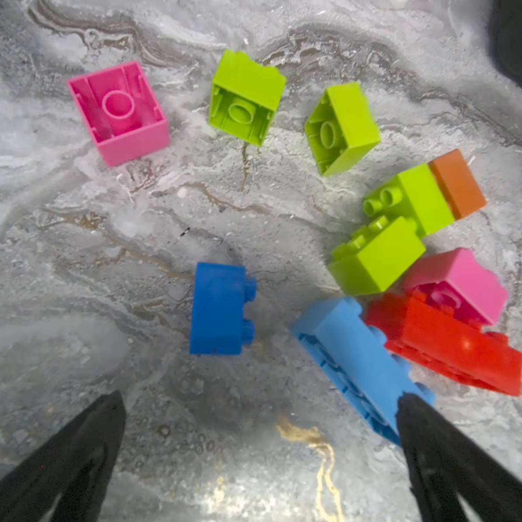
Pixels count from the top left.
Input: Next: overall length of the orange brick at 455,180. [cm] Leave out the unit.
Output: 3.1
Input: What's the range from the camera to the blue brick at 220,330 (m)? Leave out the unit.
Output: 0.109
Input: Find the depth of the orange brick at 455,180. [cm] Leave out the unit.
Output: 15.0
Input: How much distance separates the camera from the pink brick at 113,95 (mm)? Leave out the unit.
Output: 129
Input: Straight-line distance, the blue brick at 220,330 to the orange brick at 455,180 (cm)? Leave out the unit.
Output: 13.7
